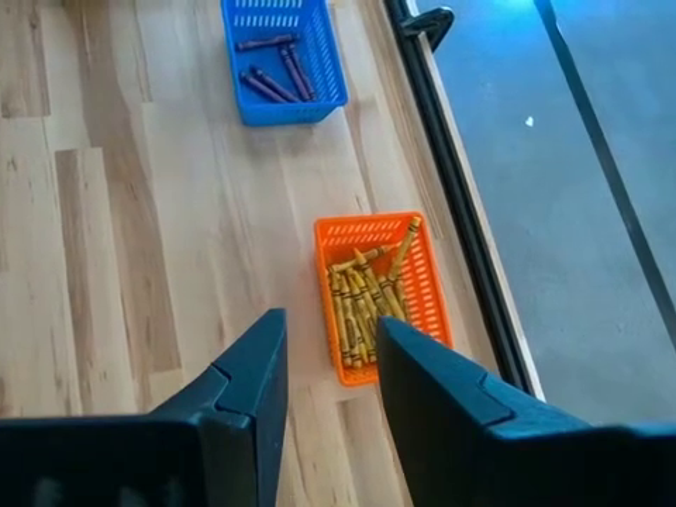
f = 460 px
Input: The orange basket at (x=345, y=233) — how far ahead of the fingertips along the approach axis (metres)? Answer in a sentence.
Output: The axial distance from the jaws to the orange basket at (x=345, y=233) is 0.330 metres.
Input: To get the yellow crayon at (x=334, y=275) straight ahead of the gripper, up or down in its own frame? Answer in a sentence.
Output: In gripper coordinates, the vertical direction toward the yellow crayon at (x=334, y=275) is down.
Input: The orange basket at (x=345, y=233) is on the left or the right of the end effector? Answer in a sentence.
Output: In this image, the orange basket at (x=345, y=233) sits on the gripper's right.
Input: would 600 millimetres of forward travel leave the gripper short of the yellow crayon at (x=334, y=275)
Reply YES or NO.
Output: NO
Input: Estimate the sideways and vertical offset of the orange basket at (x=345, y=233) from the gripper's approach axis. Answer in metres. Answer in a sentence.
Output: The alignment correction needed for the orange basket at (x=345, y=233) in gripper coordinates is 0.035 metres right and 0.081 metres down.
